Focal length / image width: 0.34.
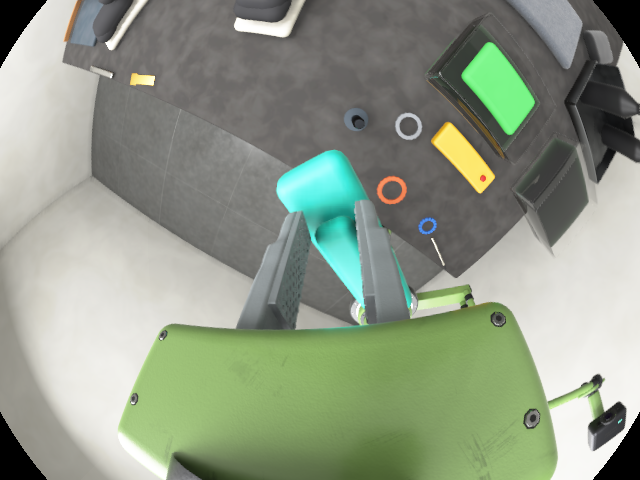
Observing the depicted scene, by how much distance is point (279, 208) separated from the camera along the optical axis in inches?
56.64

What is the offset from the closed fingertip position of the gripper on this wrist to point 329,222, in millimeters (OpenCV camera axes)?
(-2, 9, -9)

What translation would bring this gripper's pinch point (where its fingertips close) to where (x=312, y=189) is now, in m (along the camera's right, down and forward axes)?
(-0.013, -0.011, -0.014)

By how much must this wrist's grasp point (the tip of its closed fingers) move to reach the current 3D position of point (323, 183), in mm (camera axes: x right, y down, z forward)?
(-6, -14, -17)

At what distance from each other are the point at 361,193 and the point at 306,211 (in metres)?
0.037

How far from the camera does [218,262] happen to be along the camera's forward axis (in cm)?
179.1

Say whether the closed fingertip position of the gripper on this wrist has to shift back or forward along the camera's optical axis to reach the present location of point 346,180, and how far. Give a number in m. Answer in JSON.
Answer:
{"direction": "back", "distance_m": 0.018}

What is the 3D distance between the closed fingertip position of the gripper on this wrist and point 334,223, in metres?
0.015

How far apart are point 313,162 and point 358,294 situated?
0.104m

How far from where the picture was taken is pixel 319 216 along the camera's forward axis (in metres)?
0.143

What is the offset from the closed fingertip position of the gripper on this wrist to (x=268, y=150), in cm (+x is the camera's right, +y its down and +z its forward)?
(-12.9, -19.1, 33.1)

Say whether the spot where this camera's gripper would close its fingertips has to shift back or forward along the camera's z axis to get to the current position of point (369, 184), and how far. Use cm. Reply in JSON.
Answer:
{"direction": "forward", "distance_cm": 35.8}

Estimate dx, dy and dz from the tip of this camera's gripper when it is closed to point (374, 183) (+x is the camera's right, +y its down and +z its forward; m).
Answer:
(0.122, -0.115, 0.355)

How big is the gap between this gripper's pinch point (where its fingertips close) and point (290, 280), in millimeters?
67

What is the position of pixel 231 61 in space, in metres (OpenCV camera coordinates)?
(-0.198, -0.400, 0.347)

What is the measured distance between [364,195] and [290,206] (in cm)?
4.9

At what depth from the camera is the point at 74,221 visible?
40.20 inches

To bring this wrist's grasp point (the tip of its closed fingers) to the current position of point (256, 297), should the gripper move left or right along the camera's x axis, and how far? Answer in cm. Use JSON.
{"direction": "left", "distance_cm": 3.2}

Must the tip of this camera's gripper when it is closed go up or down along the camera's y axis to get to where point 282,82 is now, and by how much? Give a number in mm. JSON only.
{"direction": "up", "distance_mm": 317}

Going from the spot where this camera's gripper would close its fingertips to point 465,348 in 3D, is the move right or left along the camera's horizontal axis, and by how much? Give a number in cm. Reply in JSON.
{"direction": "right", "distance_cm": 2.1}
